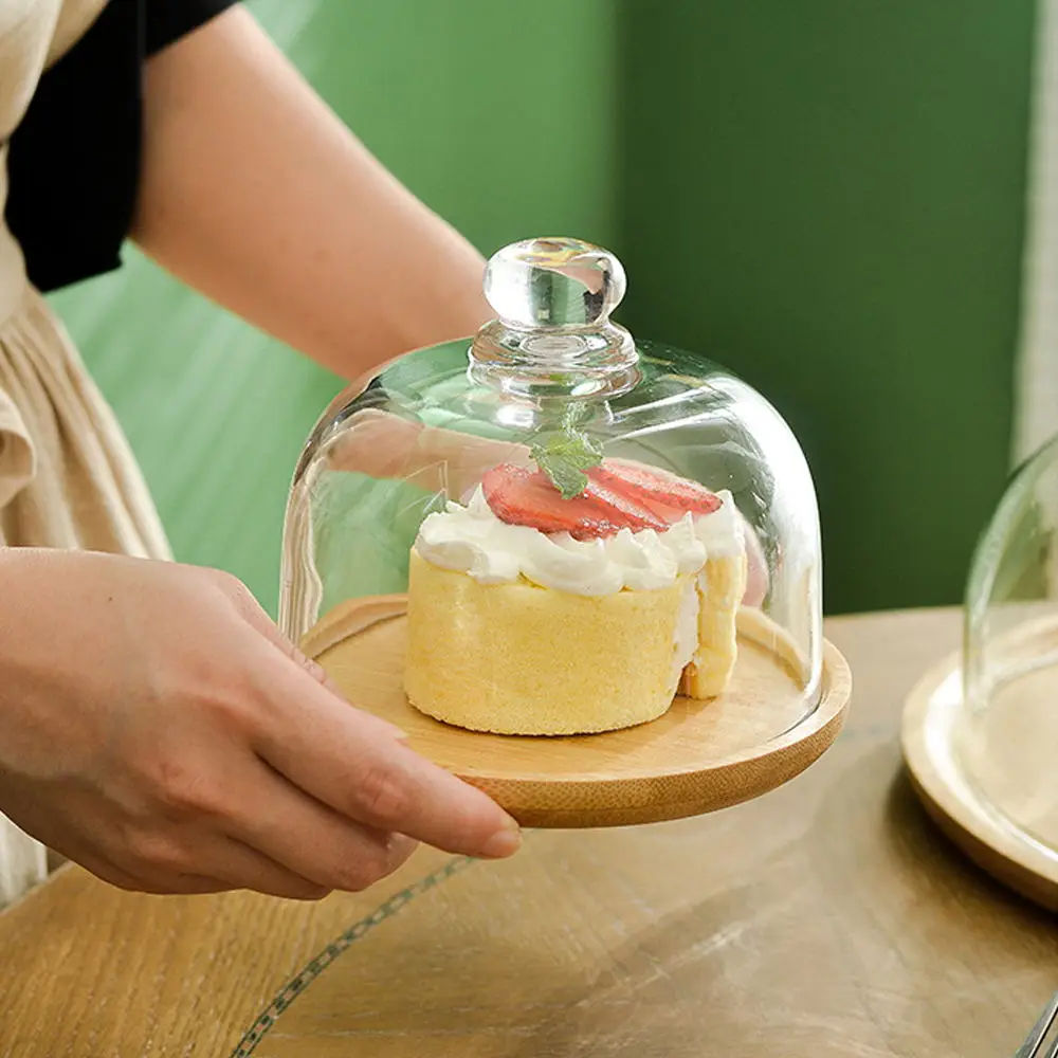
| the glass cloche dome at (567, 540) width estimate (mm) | 144 |
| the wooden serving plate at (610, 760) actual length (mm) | 153 |
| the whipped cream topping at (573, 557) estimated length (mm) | 95 |
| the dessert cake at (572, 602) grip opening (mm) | 101 |
